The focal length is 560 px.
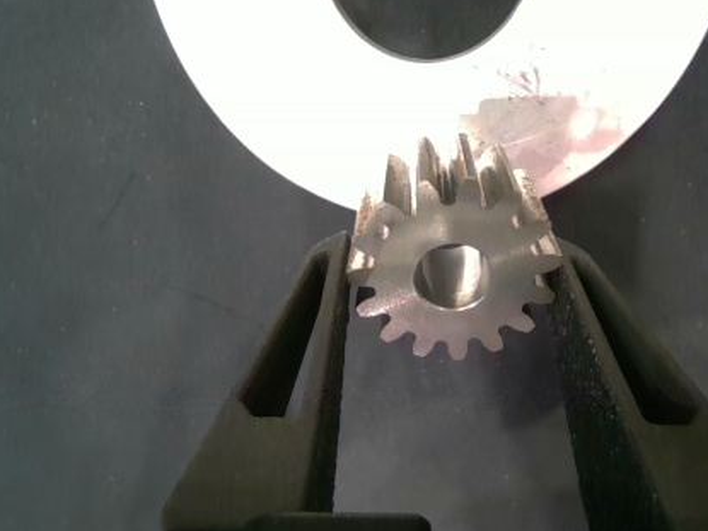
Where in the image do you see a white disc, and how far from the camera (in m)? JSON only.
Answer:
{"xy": [280, 82], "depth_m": 0.146}

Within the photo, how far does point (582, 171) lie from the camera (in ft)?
0.47

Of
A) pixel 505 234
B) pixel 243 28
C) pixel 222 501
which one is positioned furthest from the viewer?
pixel 243 28

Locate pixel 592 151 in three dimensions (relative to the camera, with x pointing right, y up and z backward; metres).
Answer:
(0.063, 0.030, -0.141)

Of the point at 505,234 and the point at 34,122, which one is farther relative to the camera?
the point at 34,122

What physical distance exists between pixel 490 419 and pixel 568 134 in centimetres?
10.9

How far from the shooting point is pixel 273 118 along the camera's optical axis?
151mm

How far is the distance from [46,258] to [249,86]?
100 millimetres

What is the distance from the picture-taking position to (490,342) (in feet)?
0.39

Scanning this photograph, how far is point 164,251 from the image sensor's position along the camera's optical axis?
186 millimetres

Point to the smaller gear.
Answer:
[454, 256]

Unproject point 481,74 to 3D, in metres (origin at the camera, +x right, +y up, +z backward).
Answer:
(0.032, 0.048, -0.137)

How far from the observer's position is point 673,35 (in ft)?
0.42

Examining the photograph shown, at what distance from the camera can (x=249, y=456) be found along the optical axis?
0.07 m

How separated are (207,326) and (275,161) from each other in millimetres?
72

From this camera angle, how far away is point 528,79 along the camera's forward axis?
0.14m

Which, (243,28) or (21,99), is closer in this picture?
(243,28)

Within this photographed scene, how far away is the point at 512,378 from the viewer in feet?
0.62

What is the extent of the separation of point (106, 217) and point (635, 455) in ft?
0.55
